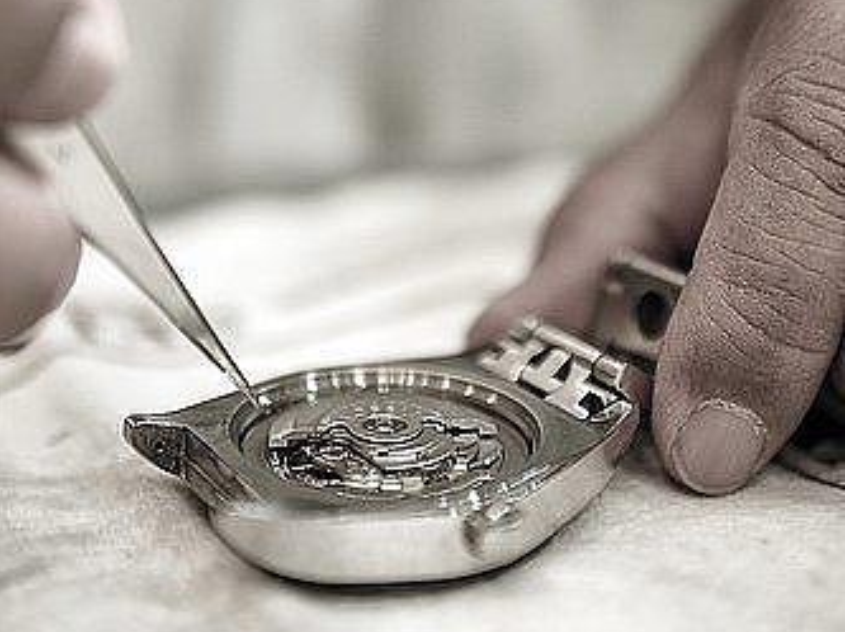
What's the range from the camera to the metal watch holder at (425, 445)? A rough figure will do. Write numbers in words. Two hundred forty-two millimetres
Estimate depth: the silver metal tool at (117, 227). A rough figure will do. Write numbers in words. Two hundred twenty-seven millimetres
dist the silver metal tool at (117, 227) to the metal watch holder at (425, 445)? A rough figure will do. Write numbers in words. Thirty-eight millimetres
